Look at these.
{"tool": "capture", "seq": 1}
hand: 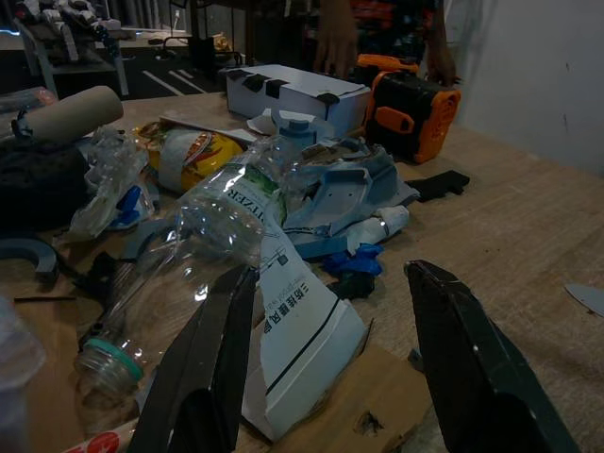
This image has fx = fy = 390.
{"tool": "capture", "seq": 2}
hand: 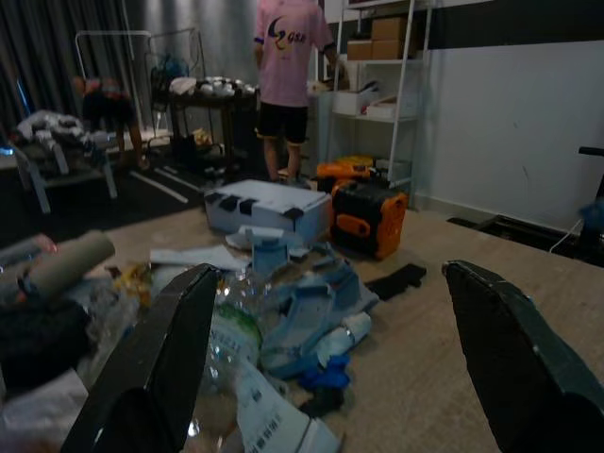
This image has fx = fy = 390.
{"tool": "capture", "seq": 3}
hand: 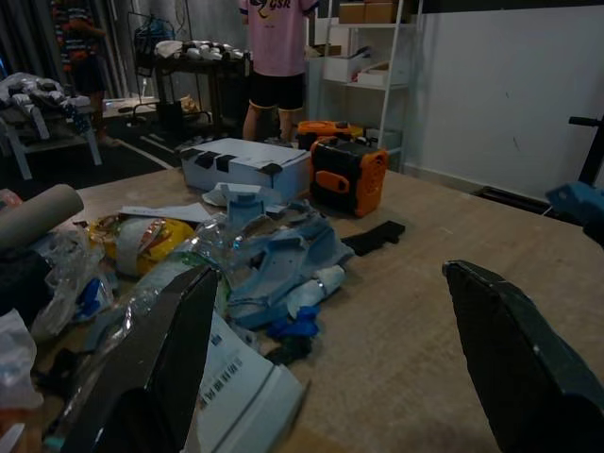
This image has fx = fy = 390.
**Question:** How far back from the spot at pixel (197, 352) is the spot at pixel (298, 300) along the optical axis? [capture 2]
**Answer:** Around 28.4 cm

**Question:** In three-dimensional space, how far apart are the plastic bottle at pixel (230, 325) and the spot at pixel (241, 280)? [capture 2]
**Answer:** Around 4.8 cm

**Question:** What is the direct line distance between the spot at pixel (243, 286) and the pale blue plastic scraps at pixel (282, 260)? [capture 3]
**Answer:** Around 4.3 cm

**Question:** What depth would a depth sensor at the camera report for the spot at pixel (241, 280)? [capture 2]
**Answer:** Around 32.7 cm

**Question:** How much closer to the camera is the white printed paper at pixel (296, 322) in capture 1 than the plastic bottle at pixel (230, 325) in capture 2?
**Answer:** 10.6 cm

